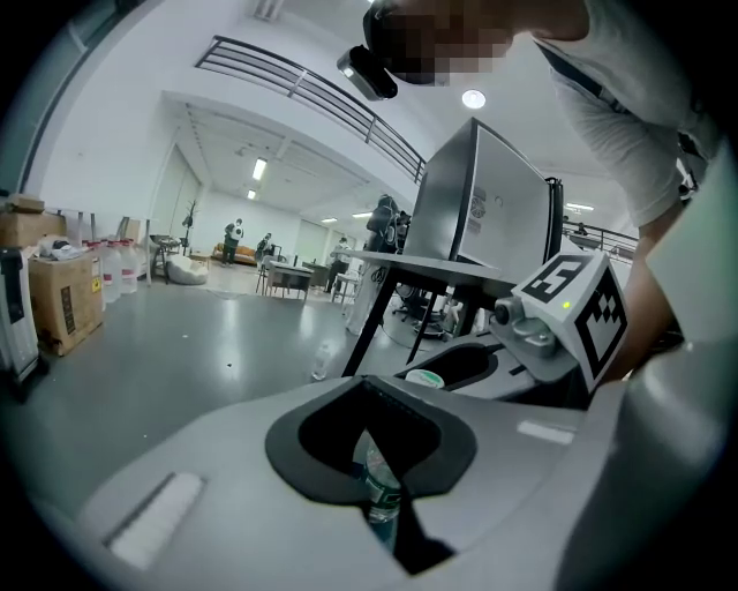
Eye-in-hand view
How far away from the viewer does the surface at x=262, y=316 sit in meters? Answer in JSON. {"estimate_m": 1.69}
How much farther into the scene does the surface at x=329, y=215 lie than the surface at x=406, y=156 in meters? Answer in JSON. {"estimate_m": 2.51}
Camera distance of the table located at x=441, y=268 in meters? Answer in JSON. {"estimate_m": 0.28}
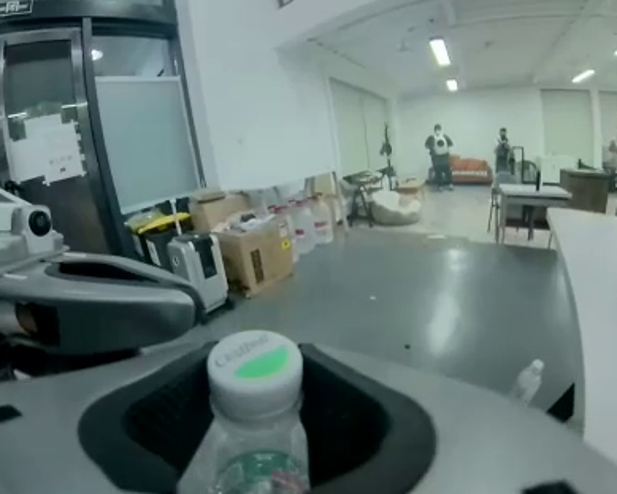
How far away from the viewer does the surface at x=335, y=339 sit in meters? Answer in JSON. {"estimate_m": 1.25}
How much farther into the scene does the surface at x=262, y=10 lie than the surface at x=141, y=235 in meters? Answer in JSON. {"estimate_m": 0.35}
Camera distance of the surface at x=64, y=72 in meters? Answer in JSON. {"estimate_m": 1.00}
